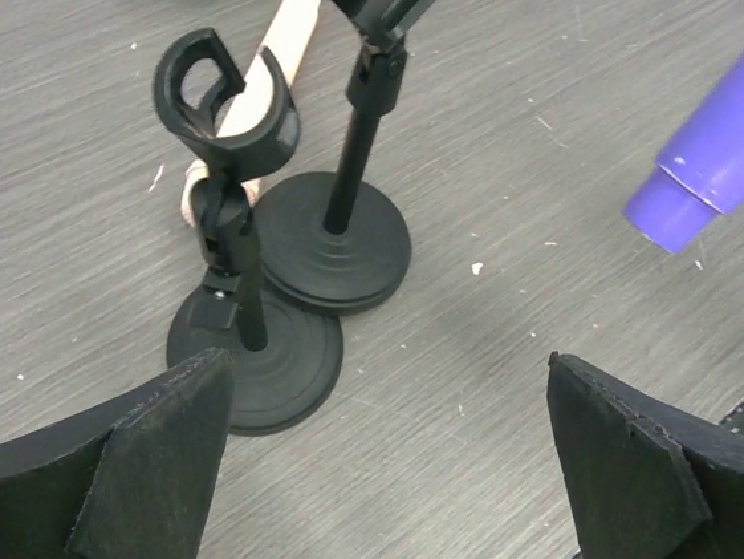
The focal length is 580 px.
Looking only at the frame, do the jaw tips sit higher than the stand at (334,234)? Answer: no
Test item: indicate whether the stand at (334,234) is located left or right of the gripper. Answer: left
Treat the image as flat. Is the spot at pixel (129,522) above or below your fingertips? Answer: below
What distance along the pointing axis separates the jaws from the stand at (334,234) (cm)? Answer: about 19 cm
